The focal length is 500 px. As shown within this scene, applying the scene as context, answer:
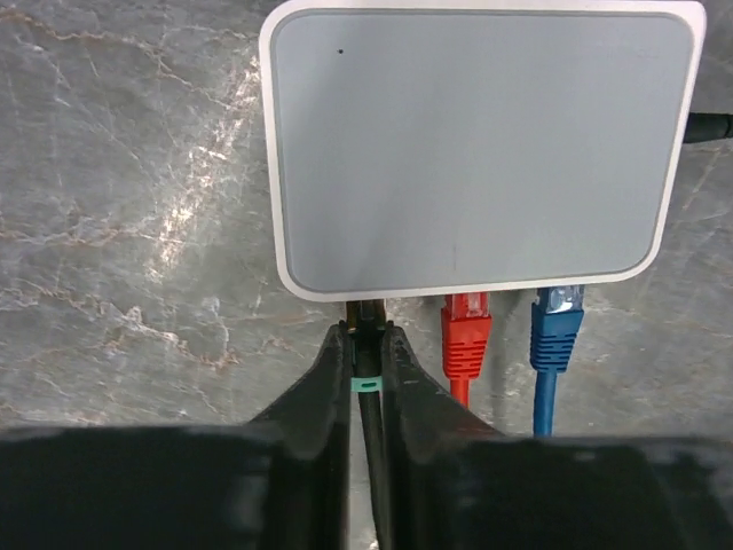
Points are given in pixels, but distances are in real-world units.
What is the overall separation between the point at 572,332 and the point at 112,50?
152mm

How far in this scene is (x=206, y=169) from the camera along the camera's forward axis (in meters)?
0.144

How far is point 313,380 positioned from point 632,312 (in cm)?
13.1

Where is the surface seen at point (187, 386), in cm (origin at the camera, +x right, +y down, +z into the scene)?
(-6.3, 3.9, 17.4)

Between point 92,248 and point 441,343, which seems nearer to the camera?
point 92,248

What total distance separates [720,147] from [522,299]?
0.254 feet

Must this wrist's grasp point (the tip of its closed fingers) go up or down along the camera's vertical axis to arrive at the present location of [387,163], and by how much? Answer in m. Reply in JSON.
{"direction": "up", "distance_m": 0.045}

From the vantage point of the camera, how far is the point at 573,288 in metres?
0.147

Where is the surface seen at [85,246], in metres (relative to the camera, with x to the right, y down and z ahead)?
(-0.085, -0.008, 0.151)

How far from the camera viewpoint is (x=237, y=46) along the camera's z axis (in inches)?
5.17

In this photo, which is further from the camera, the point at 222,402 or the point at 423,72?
the point at 222,402

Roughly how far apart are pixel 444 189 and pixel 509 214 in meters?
0.018

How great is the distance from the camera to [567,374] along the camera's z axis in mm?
185

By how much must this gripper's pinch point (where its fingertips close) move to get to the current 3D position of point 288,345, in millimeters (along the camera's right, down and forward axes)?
(-28, 5, 21)

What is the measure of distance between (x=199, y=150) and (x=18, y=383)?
10.4 cm

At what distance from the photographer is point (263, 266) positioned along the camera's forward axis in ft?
0.517

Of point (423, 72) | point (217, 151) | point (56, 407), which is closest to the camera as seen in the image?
point (423, 72)

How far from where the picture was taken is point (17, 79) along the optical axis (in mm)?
131

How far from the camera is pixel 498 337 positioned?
0.176m

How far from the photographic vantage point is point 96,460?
32 millimetres

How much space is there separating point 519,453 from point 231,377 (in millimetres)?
155

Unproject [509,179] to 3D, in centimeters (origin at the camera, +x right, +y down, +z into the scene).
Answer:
(3.5, -2.3, 12.1)

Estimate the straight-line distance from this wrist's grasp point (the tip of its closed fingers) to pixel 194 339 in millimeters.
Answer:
61

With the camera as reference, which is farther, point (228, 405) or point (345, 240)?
point (228, 405)

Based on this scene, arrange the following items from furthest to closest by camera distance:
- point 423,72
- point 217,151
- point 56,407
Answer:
1. point 56,407
2. point 217,151
3. point 423,72

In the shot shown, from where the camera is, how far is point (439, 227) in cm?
12.4

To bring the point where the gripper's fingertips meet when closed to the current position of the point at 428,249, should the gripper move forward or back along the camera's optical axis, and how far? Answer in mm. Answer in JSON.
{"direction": "back", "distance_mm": 23}
